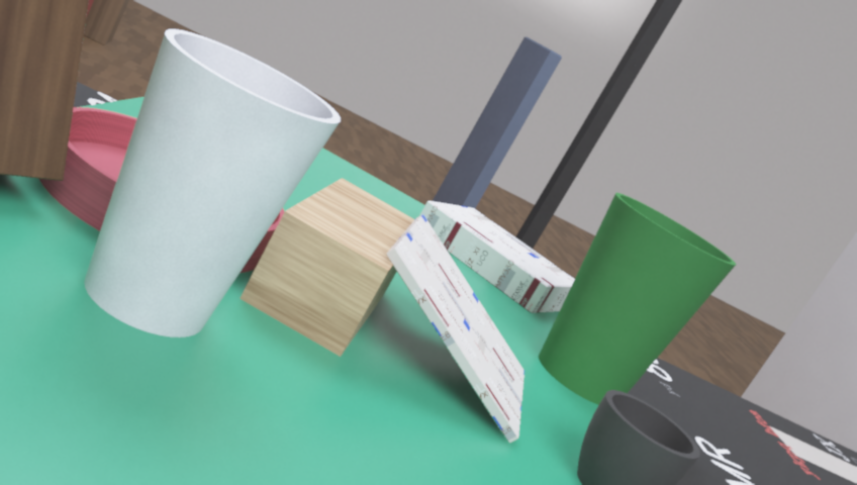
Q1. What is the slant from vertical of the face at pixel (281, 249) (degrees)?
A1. 0

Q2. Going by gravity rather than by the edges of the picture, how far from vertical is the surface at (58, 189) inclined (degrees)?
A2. 2

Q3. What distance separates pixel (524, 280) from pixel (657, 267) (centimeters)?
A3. 14.7

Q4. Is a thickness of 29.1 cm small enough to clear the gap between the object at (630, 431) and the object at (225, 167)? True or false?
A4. False.

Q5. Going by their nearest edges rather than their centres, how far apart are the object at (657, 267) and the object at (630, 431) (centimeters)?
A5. 7.4

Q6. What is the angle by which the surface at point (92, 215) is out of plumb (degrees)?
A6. 2

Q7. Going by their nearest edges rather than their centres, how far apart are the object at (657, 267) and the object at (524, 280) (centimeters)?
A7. 5.5

